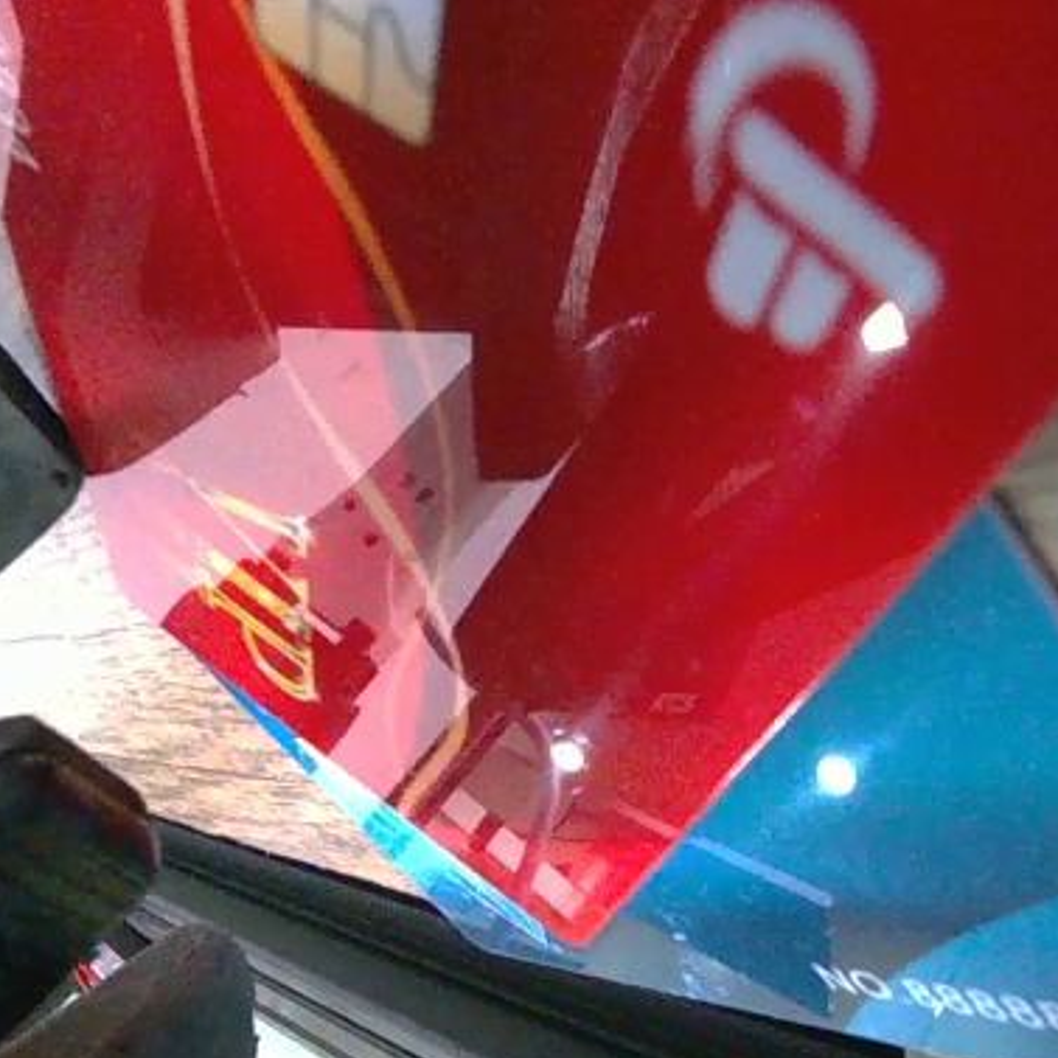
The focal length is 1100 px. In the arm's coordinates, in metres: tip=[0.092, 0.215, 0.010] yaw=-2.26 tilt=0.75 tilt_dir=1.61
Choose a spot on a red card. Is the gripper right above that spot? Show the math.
Red card: at (551, 301)
Going straight down, the gripper lands at: (592, 965)
Gap right in the image ~ -0.004 m
Gap up in the image ~ 0.069 m
Image right, in the arm's axes = (cos(yaw), sin(yaw)) = (cos(-2.26), sin(-2.26)) = (-0.636, -0.772)
Image up, in the arm's axes = (-sin(yaw), cos(yaw)) = (0.772, -0.636)
Move = gap right * image right + gap up * image up = -0.004 * (-0.636, -0.772) + 0.069 * (0.772, -0.636) = (0.056, -0.041) m
New position = tip + move = (0.092, 0.215) + (0.056, -0.041) = (0.148, 0.174) m
Distance to move = sqrt(0.056**2 + (-0.041)**2) = 0.069 m
Lined up (within 0.02 m)? 0.069 >= 0.02, so no
